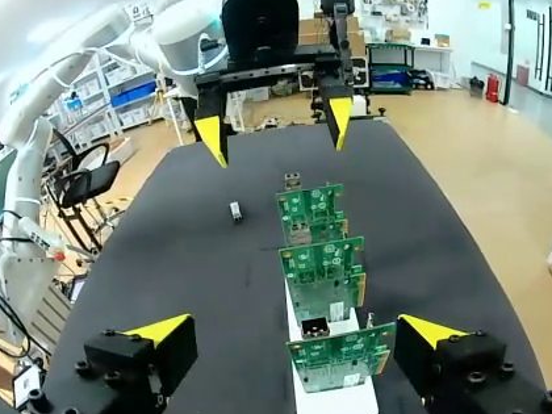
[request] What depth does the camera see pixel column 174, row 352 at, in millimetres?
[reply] about 84mm
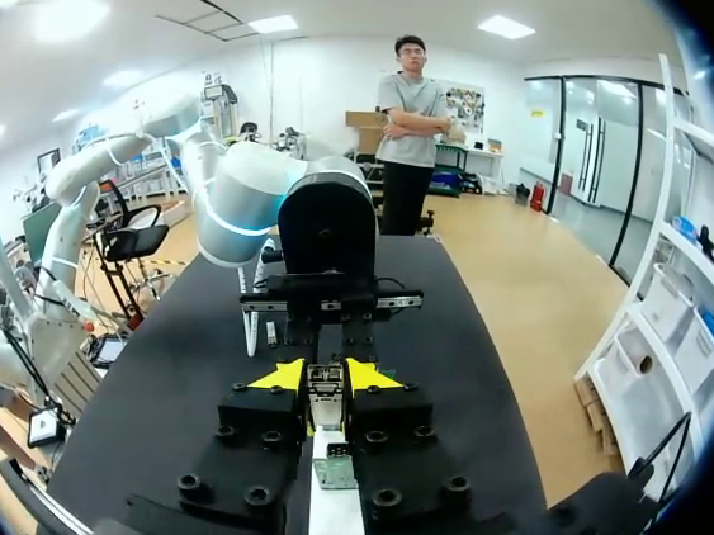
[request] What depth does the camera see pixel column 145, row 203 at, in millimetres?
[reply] about 3267mm
